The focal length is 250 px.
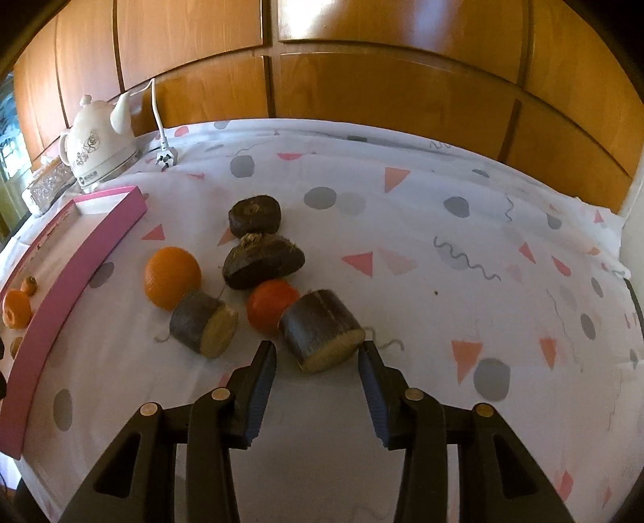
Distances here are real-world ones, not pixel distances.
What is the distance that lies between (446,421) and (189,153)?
438 millimetres

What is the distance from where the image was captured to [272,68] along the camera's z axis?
278 mm

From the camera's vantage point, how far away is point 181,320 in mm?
107

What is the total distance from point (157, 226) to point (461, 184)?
11.92 inches

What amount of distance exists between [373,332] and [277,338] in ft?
0.179

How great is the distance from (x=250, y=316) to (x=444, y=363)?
113 mm

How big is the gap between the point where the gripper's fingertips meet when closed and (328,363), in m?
0.016

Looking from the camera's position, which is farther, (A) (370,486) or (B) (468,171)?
(B) (468,171)

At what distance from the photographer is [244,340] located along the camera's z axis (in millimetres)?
132

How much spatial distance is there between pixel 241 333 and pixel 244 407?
6.7 centimetres

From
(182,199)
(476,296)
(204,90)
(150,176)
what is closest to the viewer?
(476,296)

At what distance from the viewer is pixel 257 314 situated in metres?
0.127

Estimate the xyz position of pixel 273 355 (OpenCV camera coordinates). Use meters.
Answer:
(-0.020, 0.035, 0.111)

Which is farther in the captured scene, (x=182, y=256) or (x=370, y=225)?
(x=370, y=225)

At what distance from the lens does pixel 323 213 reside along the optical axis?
0.210 meters

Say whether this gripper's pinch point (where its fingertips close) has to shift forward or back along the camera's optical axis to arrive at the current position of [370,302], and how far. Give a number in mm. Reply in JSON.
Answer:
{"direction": "forward", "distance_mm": 23}

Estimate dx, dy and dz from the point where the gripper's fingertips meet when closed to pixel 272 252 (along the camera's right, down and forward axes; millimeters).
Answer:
(-26, -52, 7)

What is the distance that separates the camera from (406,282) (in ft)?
0.533

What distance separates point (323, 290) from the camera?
4.74 inches

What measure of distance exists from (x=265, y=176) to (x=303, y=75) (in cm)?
20.7

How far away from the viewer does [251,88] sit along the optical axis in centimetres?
30.6

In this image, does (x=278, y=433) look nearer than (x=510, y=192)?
Yes

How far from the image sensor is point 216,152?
1.011 feet

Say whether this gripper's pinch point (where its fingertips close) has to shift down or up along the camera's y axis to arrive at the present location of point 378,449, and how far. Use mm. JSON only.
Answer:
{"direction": "down", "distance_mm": 44}

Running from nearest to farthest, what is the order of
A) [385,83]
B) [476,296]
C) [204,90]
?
[476,296]
[385,83]
[204,90]

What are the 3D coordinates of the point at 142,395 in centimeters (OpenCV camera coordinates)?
(-9.9, 6.6, 10.3)

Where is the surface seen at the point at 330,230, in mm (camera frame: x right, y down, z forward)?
(11, -39, 196)
